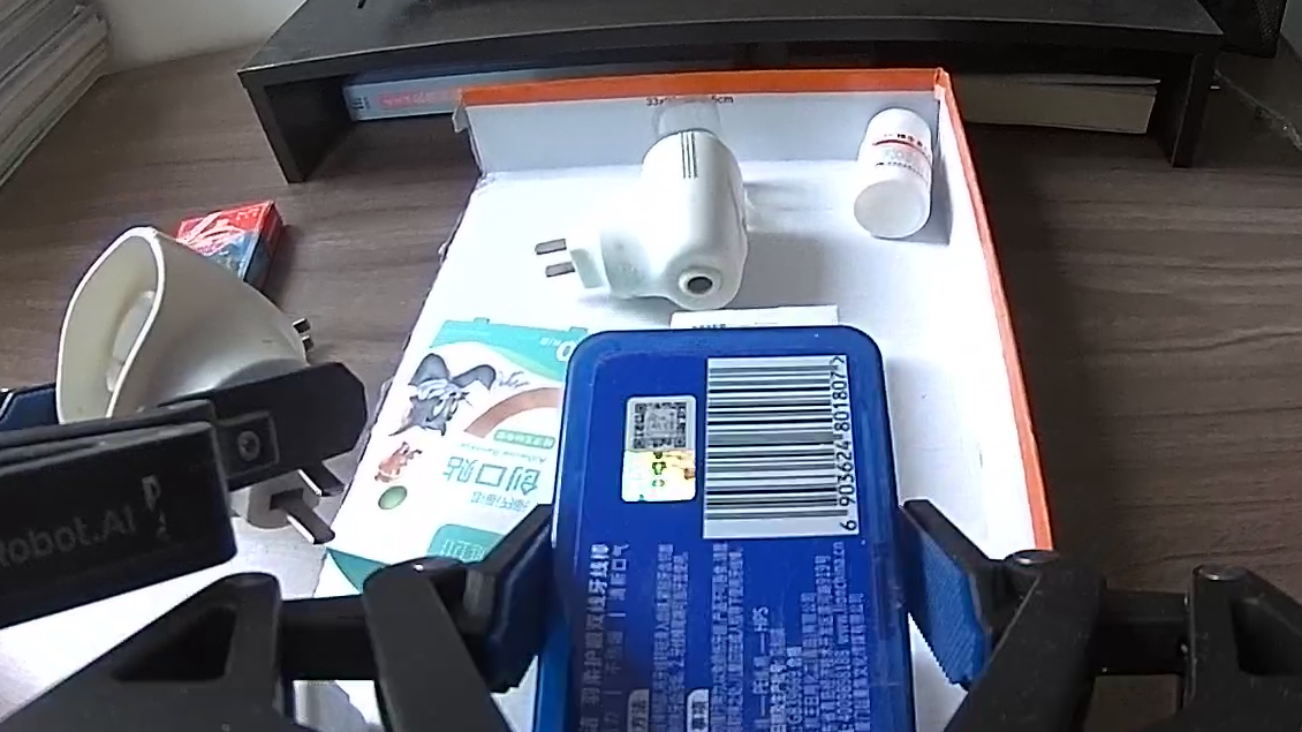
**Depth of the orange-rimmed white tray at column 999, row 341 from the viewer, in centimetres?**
25.6

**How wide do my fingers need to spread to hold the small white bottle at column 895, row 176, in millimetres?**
31

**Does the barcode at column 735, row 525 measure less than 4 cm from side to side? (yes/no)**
yes

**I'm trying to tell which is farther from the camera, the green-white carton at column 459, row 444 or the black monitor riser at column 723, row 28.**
black monitor riser

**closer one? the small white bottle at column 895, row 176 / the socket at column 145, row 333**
socket

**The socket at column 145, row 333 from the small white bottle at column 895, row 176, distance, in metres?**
0.273

